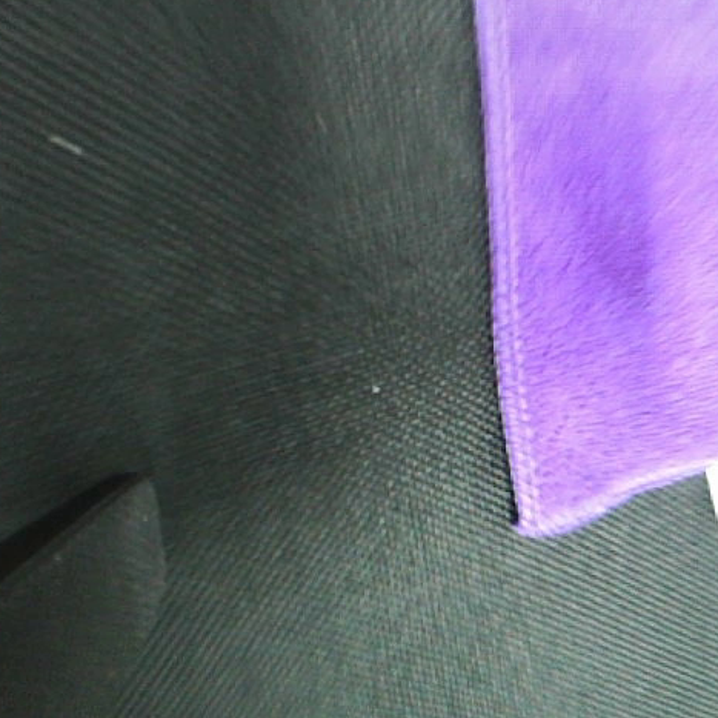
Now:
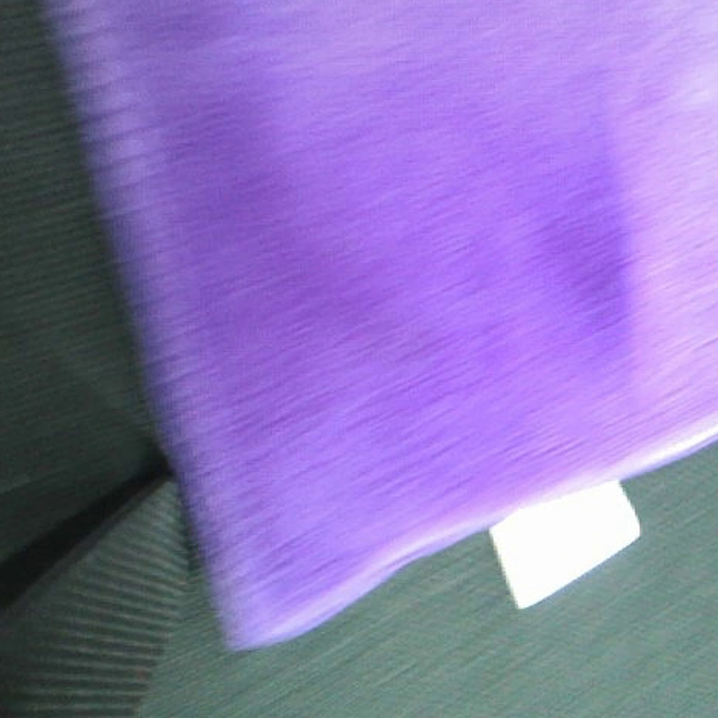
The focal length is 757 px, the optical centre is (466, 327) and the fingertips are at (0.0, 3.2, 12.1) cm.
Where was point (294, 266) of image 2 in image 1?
[594, 234]
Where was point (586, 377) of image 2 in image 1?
out of view
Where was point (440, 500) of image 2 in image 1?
[674, 440]
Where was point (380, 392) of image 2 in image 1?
[637, 344]
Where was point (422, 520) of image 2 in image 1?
[657, 454]
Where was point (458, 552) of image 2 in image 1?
[683, 488]
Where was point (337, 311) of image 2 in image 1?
[615, 273]
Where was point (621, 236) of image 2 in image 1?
out of view
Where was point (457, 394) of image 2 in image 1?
[694, 353]
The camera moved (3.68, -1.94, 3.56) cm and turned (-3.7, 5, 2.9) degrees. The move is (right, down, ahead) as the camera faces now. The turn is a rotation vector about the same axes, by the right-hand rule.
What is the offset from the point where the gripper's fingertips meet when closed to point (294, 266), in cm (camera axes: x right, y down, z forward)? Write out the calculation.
In image 1: (594, 234)
Lens distortion: small
Corrected for the turn = (594, 234) rotated by (3.7, -5, -2.9) degrees = (522, 180)
Disparity in x = 522 − 294 = 228 px
Pixels from centre = 522 − 466 = 56 px
Depth = (focal length × move right − pixels from centre × move ahead) ÷ disparity = (757 × 3.68 − 56 × 3.56) ÷ 228 = (2785.76 − 199.36) ÷ 228 = 2586.4 ÷ 228 = 11.3 cm
Right of the camera = (x − centre x) × depth ÷ focal length = (294 − 466) × 11.3 ÷ 757 = -2.6 cm
Down from the camera = (y − centre y) × depth ÷ focal length = (266 − 327) × 11.3 ÷ 757 = -0.9 cm
From the fingertips = (right, down, depth) − fingertips = (-2.6, -0.9, 11.3) − (0.0, 3.2, 12.1) = (-2.6, -4.1, -0.8) cm
Between the fingers? no
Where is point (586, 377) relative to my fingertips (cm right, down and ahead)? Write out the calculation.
In image 1: out of view, so can't triangulate
Estimated depth ≈ 15.0 cm
Right of the camera = (x − centre x) × depth ÷ focal length = (586 − 466) × 15.0 ÷ 757 = 2.4 cm
Down from the camera = (y − centre y) × depth ÷ focal length = (377 − 327) × 15.0 ÷ 757 = 1.0 cm
From the fingertips = (right, down, depth) − fingertips = (2.4, 1.0, 15.0) − (0.0, 3.2, 12.1) = (2.4, -2.2, 2.9) cm
Between the fingers? no
